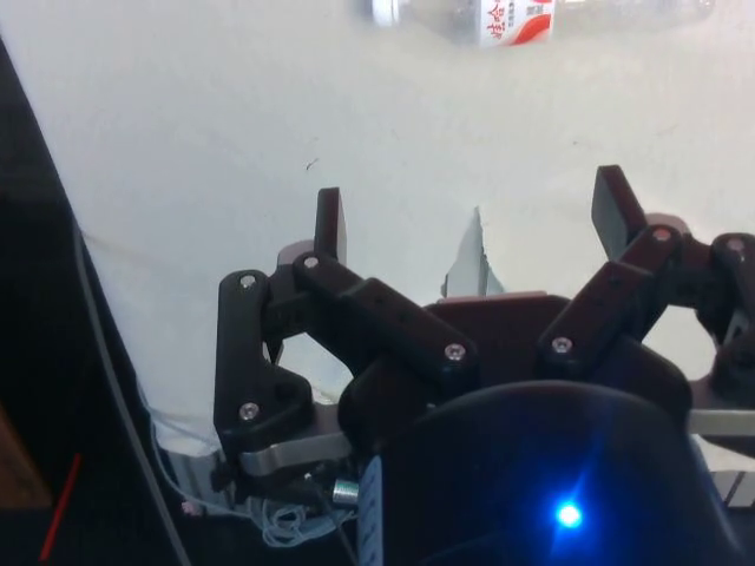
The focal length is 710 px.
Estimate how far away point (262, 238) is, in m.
0.682
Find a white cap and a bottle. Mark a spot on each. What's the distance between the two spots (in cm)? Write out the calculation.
White cap: at (389, 17), depth ~ 49.5 cm
Bottle: at (480, 22), depth ~ 48.4 cm
Offset in the image plane ~ 6.1 cm
Depth offset = 49.5 - 48.4 = 1.1 cm
Distance = sqrt(offset in the image plane**2 + depth offset**2) = sqrt(6.1**2 + 1.1**2) = 6.2 cm
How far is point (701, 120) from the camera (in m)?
0.598
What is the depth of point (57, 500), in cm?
109.4
